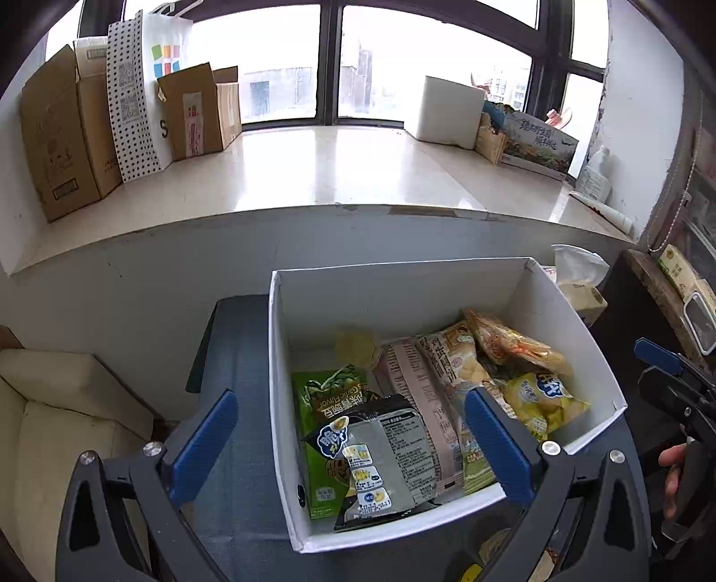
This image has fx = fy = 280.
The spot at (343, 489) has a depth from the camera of two hundred seven millimetres.
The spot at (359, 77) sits five hundred seventy-nine millimetres from the camera.
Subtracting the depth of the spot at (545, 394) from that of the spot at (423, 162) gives two hundred forty-four millimetres.
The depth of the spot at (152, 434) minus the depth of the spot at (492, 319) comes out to three hundred seventy-nine millimetres.
